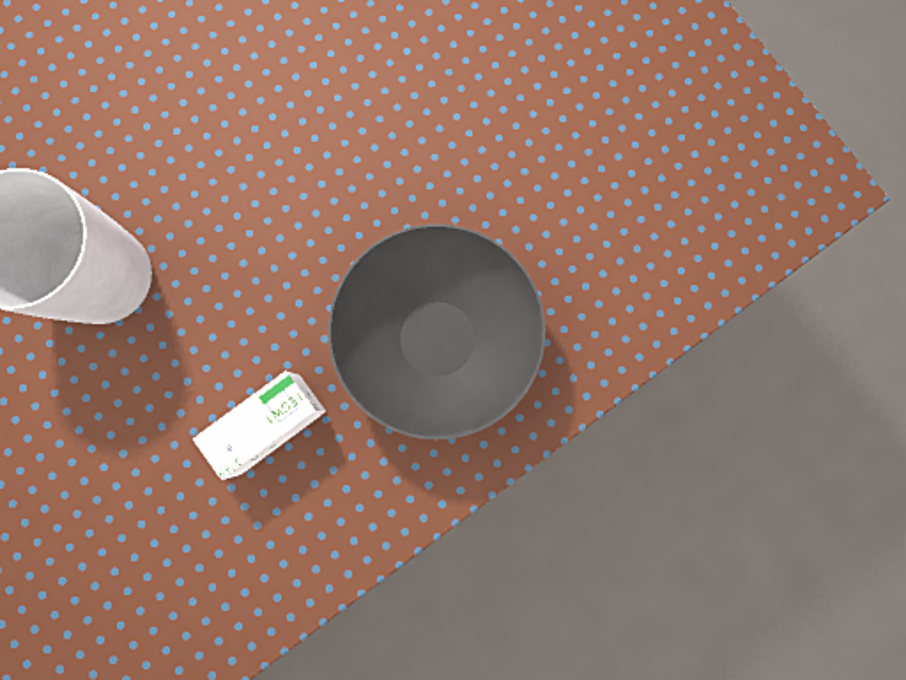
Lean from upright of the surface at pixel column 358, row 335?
Approx. 45 degrees.
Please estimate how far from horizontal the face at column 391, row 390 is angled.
Approx. 39 degrees.
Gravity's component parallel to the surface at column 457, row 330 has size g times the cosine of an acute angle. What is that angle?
Approx. 90 degrees.
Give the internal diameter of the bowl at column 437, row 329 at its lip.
Approx. 20 cm.
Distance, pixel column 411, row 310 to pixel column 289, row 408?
Approx. 16 cm.
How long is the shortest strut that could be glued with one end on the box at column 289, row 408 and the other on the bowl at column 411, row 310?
Approx. 4 cm.
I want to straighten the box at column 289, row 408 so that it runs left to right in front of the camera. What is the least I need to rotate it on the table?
Approx. 37 degrees.
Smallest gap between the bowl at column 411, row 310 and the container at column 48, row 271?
Approx. 20 cm.
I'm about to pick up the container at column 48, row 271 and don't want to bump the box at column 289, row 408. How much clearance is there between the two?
Approx. 15 cm.
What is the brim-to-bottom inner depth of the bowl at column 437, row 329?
Approx. 7 cm.
